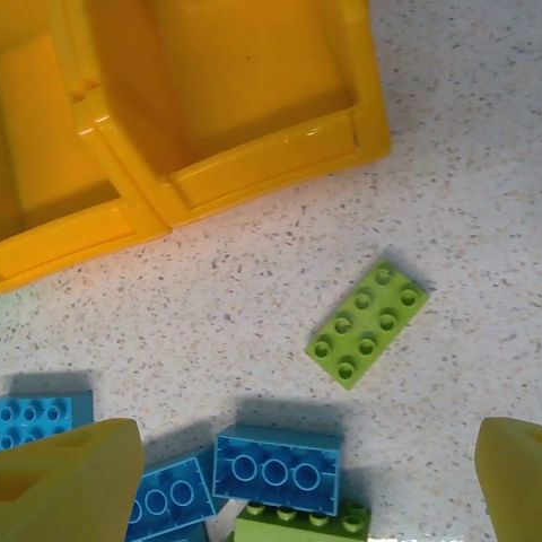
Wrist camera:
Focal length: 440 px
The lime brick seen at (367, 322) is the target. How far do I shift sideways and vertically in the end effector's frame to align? right 3.2 centimeters and down 4.9 centimeters
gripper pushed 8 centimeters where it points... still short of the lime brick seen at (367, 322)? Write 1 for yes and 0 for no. 1
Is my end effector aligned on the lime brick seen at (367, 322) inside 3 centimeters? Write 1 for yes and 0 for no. 0
